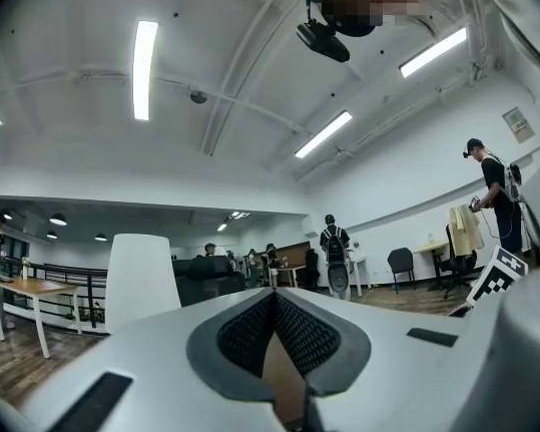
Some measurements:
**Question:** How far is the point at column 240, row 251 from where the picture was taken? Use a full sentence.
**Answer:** Relative to the camera, the point at column 240, row 251 sits at a depth of 6.1 metres.

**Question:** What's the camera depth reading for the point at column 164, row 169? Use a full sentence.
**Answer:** Relative to the camera, the point at column 164, row 169 sits at a depth of 2.6 metres.

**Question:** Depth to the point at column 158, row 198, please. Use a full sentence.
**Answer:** The point at column 158, row 198 is at a depth of 2.5 metres.

